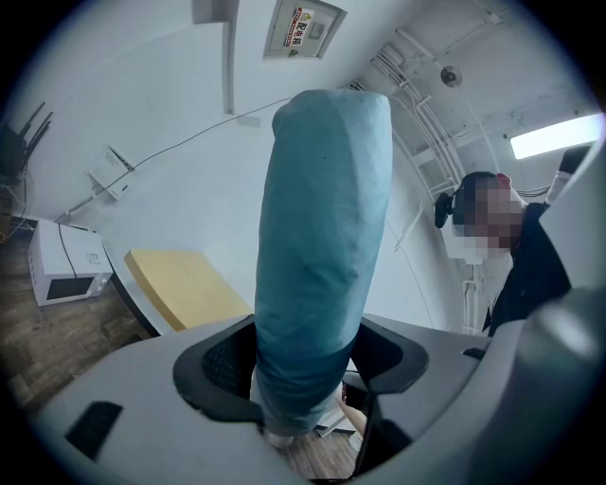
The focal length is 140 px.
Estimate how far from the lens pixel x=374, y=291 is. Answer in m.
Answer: 1.25m
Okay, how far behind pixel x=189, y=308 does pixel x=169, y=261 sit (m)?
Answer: 0.07m
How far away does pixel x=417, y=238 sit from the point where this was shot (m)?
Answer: 1.53m
